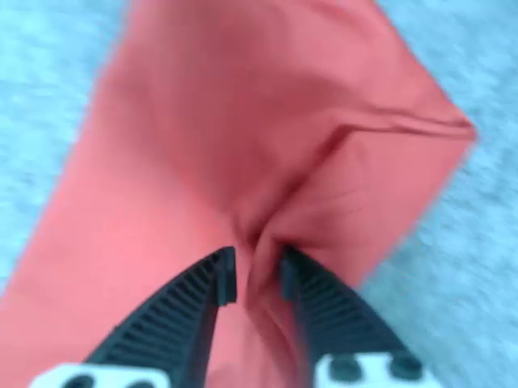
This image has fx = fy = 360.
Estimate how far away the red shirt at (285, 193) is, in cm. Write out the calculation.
Real size: about 16.7 cm
Edge pixels: (54, 193), (435, 193)
Apparent size = 435 - 54 = 381 px
Depth = focal length * real size / apparent size = 360 * 16.7 / 381 = 15.8 cm
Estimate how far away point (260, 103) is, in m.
0.14
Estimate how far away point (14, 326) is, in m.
0.19
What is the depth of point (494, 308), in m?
0.16
